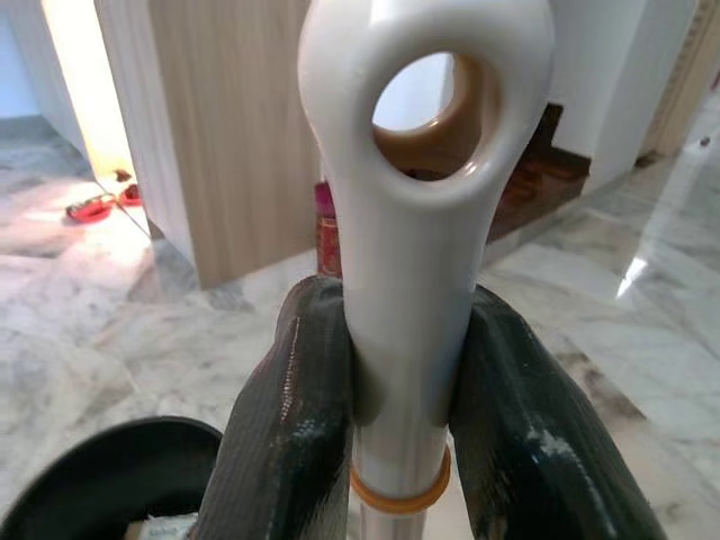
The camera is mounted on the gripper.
- Estimate how far from the lens the surface at (408,226) is.
- 0.060 m.
- Of the broom handle @ (410,225) and the surface at (410,477), which lies nearer to the camera?
- The broom handle @ (410,225).
- How far is the surface at (165,50) from where the picture was taken?
- 0.968 m.
